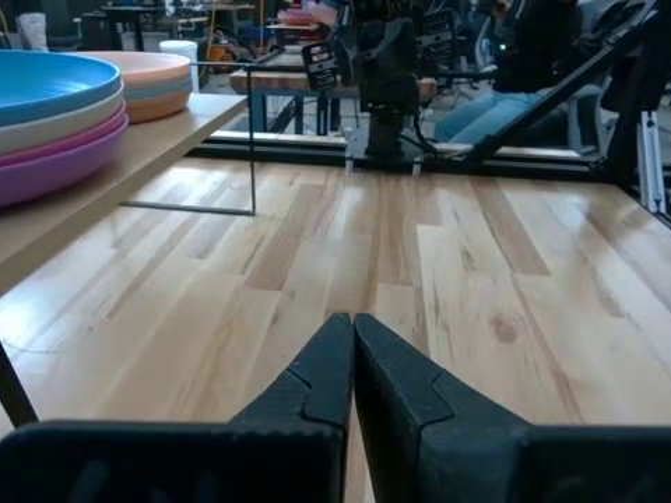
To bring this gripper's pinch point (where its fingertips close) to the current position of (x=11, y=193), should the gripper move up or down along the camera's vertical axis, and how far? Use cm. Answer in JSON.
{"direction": "up", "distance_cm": 4.8}

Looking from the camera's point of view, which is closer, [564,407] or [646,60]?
[564,407]

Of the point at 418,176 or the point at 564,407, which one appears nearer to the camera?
the point at 564,407

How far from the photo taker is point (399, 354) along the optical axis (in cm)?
8.2

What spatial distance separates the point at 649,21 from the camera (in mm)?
635

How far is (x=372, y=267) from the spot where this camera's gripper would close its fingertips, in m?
0.367

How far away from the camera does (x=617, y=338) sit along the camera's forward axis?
38.8 cm

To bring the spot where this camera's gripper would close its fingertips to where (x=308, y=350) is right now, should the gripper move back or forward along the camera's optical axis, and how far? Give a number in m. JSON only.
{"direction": "back", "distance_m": 0.028}

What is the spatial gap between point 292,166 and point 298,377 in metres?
0.702

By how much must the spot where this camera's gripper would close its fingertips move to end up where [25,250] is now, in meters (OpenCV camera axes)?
(-0.141, -0.020, 0.082)

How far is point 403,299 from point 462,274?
8.3cm

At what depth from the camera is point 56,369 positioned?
1.072ft

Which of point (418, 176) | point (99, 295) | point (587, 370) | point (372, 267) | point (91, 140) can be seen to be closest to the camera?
point (91, 140)

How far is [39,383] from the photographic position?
1.029ft

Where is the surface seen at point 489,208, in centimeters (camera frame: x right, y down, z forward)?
(20.8, -5.8, 62.2)

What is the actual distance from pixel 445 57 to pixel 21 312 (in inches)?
20.68

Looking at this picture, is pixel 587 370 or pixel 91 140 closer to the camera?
pixel 91 140

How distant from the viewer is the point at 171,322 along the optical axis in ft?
1.257

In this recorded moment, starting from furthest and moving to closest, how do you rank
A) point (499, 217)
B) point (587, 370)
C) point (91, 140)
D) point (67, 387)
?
1. point (499, 217)
2. point (587, 370)
3. point (67, 387)
4. point (91, 140)

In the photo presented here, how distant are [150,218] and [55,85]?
27.2cm

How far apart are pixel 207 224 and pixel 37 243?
0.356 m

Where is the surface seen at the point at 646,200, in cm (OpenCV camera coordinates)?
(44.0, -7.2, 65.8)

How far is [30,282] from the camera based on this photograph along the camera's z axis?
424mm

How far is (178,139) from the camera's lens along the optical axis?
13.53 inches

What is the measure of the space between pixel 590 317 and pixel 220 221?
412mm

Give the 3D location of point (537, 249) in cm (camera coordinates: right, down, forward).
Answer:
(22.9, -0.2, 52.4)

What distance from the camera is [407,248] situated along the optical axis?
51.5cm
